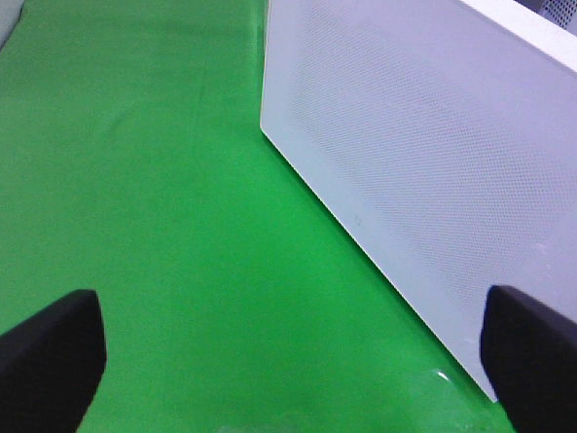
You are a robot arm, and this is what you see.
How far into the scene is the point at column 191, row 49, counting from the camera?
About 63.0 cm.
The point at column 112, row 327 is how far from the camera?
Close to 38.1 cm.
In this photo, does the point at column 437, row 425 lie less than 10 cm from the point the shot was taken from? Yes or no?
No
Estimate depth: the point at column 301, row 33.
It's about 38.3 cm away.
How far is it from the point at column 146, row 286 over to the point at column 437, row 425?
approx 24.8 cm
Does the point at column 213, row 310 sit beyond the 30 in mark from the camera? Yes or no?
No
